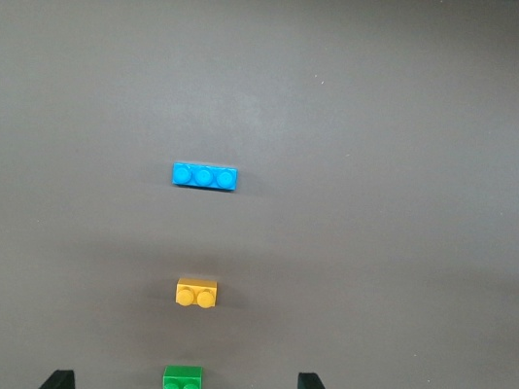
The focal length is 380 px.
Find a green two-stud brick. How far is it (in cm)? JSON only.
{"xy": [184, 382], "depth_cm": 62.4}
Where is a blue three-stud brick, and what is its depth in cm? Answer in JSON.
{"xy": [205, 177], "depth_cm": 55.0}
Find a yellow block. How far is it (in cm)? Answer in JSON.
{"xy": [196, 292], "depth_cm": 59.2}
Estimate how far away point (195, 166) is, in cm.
55.5
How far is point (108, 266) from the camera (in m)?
0.626
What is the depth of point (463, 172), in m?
0.589
